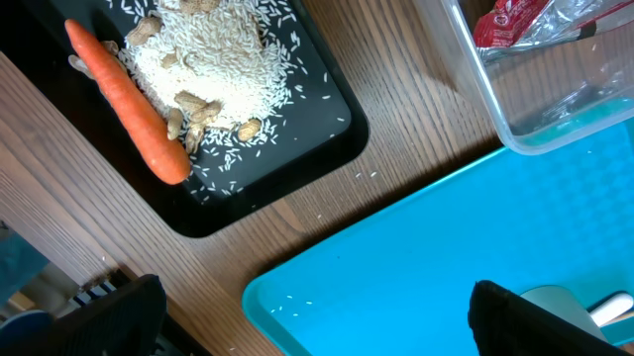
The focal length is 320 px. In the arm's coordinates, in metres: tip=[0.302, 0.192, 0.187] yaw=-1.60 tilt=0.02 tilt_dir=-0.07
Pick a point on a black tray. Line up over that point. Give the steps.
Black tray: pixel (320, 141)
Spot straight below the gripper: (317, 121)
Gap right in the image: about 0.003 m
Gap up in the image: about -0.018 m
Image right, in the arm's axes = (cos(yaw), sin(yaw)) = (cos(-1.60), sin(-1.60)) = (-0.029, -1.000)
Image up, in the arm's axes = (-sin(yaw), cos(yaw)) = (1.000, -0.029)
Move = gap right * image right + gap up * image up = 0.003 * (-0.029, -1.000) + (-0.018) * (1.000, -0.029) = (-0.018, -0.002) m
New position = tip + move = (0.302, 0.192) + (-0.018, -0.002) = (0.284, 0.190) m
Length of the move = sqrt((-0.018)^2 + (-0.002)^2) = 0.018 m
Lined up to begin with (within 0.02 m)? 0.018 < 0.02, so yes
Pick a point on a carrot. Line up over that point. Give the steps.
Carrot: pixel (163, 153)
Spot straight below the gripper: (317, 121)
Gap right in the image: about -0.121 m
Gap up in the image: about -0.022 m
Image right, in the arm's axes = (cos(yaw), sin(yaw)) = (cos(-1.60), sin(-1.60)) = (-0.029, -1.000)
Image up, in the arm's axes = (-sin(yaw), cos(yaw)) = (1.000, -0.029)
Move = gap right * image right + gap up * image up = -0.121 * (-0.029, -1.000) + (-0.022) * (1.000, -0.029) = (-0.018, 0.122) m
New position = tip + move = (0.302, 0.192) + (-0.018, 0.122) = (0.284, 0.314) m
Length of the move = sqrt((-0.018)^2 + 0.122^2) = 0.123 m
Lined up to begin with (within 0.02 m)? 0.123 >= 0.02, so no
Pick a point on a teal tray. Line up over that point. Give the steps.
Teal tray: pixel (520, 222)
Spot straight below the gripper: (317, 121)
Gap right in the image: about 0.197 m
Gap up in the image: about -0.096 m
Image right, in the arm's axes = (cos(yaw), sin(yaw)) = (cos(-1.60), sin(-1.60)) = (-0.029, -1.000)
Image up, in the arm's axes = (-sin(yaw), cos(yaw)) = (1.000, -0.029)
Move = gap right * image right + gap up * image up = 0.197 * (-0.029, -1.000) + (-0.096) * (1.000, -0.029) = (-0.102, -0.194) m
New position = tip + move = (0.302, 0.192) + (-0.102, -0.194) = (0.200, -0.002) m
Length of the move = sqrt((-0.102)^2 + (-0.194)^2) = 0.219 m
Lined up to begin with (within 0.02 m)? 0.219 >= 0.02, so no
